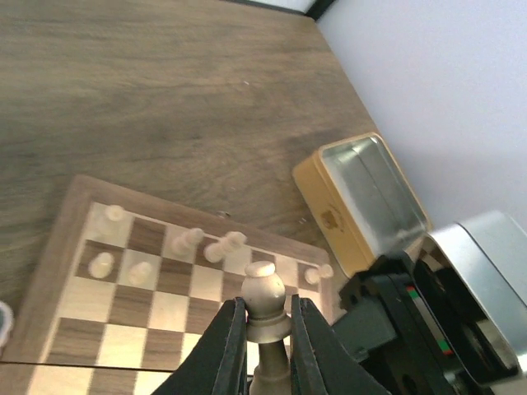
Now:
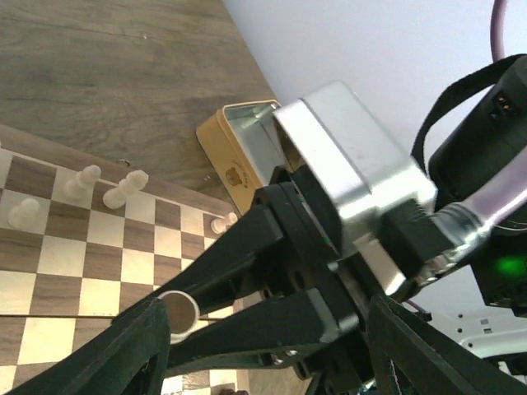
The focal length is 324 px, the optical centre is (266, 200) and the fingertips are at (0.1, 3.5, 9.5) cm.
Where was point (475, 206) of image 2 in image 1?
out of view
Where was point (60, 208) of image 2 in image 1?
[168, 264]
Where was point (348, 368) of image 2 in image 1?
out of view
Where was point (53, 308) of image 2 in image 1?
[160, 362]
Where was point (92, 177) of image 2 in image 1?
[195, 239]
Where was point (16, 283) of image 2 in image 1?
[132, 337]
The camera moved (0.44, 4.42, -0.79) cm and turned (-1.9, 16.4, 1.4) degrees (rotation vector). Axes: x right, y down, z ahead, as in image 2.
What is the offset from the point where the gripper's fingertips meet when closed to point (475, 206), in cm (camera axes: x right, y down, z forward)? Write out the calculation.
Same point in image 1: out of view, so can't triangulate
Depth by eye ~ 8.5 cm
Right of the camera = (x - centre x) * depth / focal length = (475 - 266) * 8.5 / 324 = 5.5 cm
Down from the camera = (y - centre y) * depth / focal length = (206 - 200) * 8.5 / 324 = 0.2 cm
From the fingertips = (right, down, depth) - fingertips = (5.5, 0.2, 8.5) - (0.1, 3.5, 9.5) = (5.4, -3.3, -1.0) cm
Between the fingers? no
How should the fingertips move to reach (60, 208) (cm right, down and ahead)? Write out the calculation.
Same point in image 1: (168, 264)
Lens distortion: small
Corrected for the turn = (168, 264) rotated by (1.9, -16.4, -1.4) degrees = (57, 265)
Parallax in y = 265 - 208 = 57 px
Pixels from centre = 265 - 200 = 65 px
Depth = (focal length * move down - pixels from centre * move ahead) / parallax = (324 * 4.42 - 65 * (-0.79)) / 57 = (1432.08 - (-51.35)) / 57 = 1483.43 / 57 = 26.0 cm
Right of the camera ~ -16.8 cm
Down from the camera ~ 0.7 cm
From the fingertips = (right, down, depth) - fingertips = (-16.8, 0.7, 26.0) - (0.1, 3.5, 9.5) = (-16.9, -2.8, 16.5) cm
Between the fingers? no
